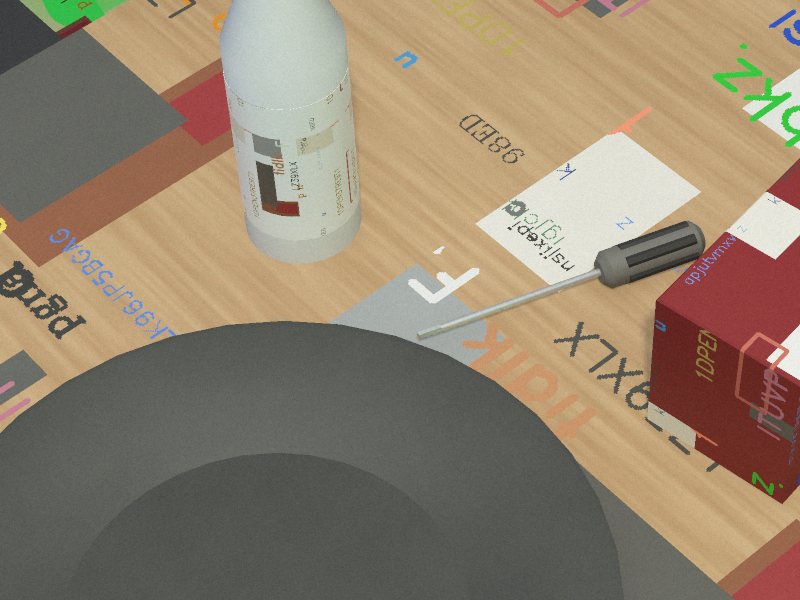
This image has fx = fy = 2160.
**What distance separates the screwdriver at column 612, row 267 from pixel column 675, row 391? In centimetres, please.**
~7.8 centimeters

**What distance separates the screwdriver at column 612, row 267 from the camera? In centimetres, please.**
~88.8 centimeters

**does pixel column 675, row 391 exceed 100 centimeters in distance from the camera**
no

